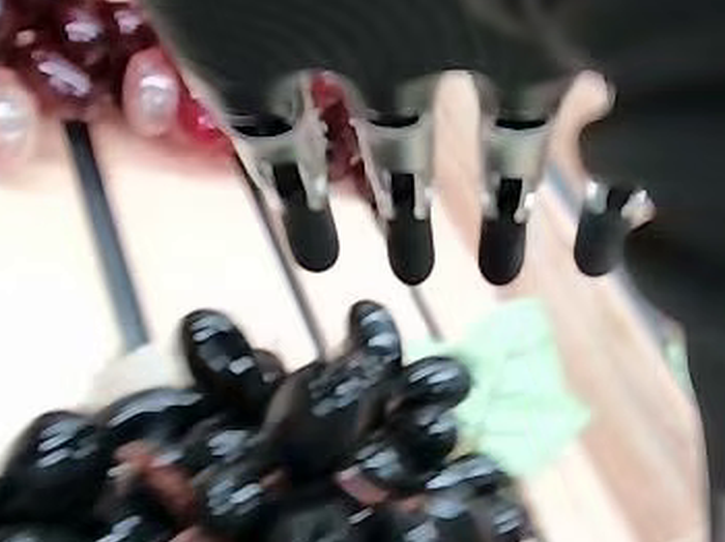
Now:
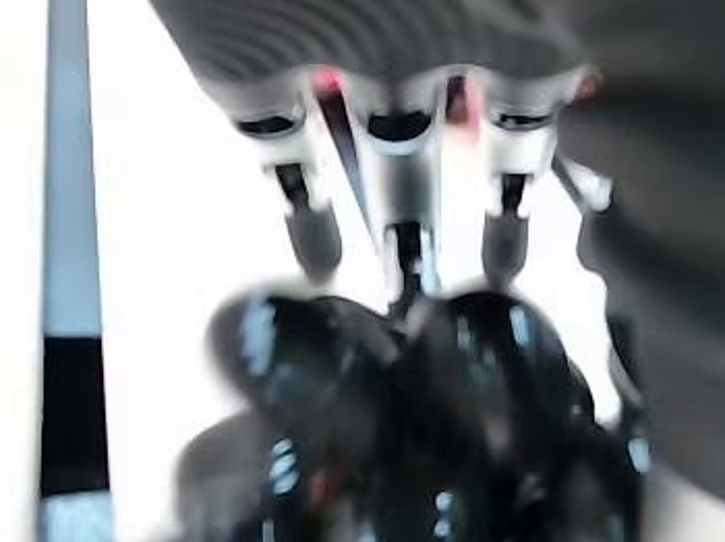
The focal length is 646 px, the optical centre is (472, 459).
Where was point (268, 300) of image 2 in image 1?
moved
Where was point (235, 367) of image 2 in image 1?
moved
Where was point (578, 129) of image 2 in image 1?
on the gripper
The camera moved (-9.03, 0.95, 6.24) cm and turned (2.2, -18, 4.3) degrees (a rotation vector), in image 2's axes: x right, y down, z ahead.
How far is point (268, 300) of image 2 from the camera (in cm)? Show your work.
Same point in image 1: it moved, so can't triangulate
Depth ≈ 10.6 cm
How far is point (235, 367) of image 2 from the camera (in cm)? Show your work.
Same point in image 1: it moved, so can't triangulate
Depth ≈ 10.4 cm
